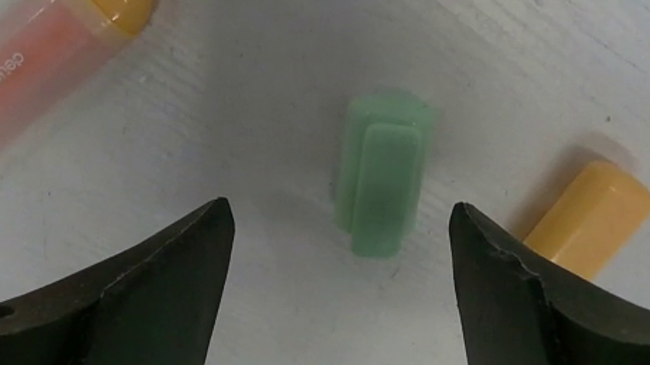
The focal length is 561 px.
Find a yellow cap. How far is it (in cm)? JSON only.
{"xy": [592, 217], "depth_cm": 15.9}
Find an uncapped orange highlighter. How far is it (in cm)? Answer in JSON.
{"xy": [36, 93], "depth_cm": 14.1}
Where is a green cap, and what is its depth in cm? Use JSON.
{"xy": [382, 171], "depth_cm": 15.1}
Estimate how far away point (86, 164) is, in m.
0.161
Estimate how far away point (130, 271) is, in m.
0.093
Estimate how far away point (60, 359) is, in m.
0.067
